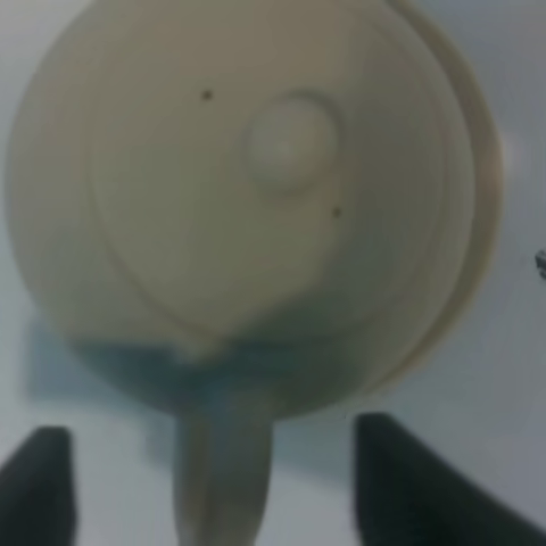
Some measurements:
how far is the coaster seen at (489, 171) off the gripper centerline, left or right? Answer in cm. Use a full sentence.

The side offset from the fingertips to the coaster seen at (489, 171) works out to 7.4 centimeters to the right.

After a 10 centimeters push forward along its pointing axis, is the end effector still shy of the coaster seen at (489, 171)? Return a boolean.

false

